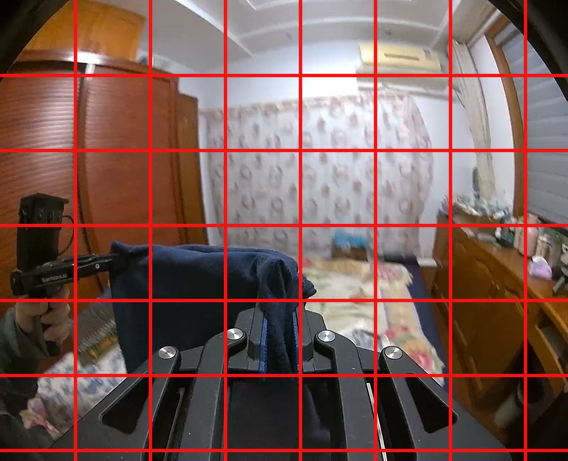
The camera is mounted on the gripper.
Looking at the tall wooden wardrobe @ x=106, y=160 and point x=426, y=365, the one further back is the tall wooden wardrobe @ x=106, y=160.
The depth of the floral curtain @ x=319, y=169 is 1.94m.
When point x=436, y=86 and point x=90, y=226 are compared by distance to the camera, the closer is point x=90, y=226.
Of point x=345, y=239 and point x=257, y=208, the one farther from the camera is point x=257, y=208.
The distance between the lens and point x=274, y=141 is 1.98m.
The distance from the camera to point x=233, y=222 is 2.37m.
